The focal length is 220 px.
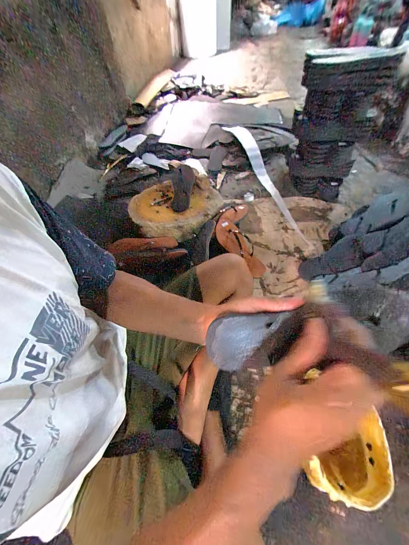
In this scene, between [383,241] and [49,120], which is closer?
[383,241]

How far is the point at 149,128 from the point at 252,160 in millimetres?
780

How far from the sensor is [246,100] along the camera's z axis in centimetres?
157.1

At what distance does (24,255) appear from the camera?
0.216m

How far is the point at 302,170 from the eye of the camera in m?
0.986

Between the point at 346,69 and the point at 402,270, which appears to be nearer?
the point at 402,270

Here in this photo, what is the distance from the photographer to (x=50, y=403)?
9.20 inches

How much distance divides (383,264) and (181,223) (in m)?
0.626

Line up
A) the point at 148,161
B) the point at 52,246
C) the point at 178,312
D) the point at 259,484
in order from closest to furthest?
the point at 259,484, the point at 52,246, the point at 178,312, the point at 148,161

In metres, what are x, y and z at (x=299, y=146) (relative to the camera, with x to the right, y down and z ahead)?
(0.411, -0.545, 0.953)

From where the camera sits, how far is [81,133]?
1.146 meters

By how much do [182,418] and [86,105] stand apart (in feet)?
4.968

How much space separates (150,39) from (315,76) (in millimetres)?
2138

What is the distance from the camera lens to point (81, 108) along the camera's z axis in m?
1.155

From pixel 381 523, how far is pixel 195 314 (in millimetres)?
511

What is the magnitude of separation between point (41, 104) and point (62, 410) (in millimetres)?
1165

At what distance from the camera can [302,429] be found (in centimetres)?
18.7

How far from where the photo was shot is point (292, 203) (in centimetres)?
90.4

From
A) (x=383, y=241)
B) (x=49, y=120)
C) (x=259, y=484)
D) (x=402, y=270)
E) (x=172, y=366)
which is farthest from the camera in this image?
(x=49, y=120)

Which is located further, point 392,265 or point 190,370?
point 392,265

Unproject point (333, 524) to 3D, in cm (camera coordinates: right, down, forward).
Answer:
(23.3, 45.6, 39.9)

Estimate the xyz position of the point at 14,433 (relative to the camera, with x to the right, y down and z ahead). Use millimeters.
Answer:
(-158, 134, 184)

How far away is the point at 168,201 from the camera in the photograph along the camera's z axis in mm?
893
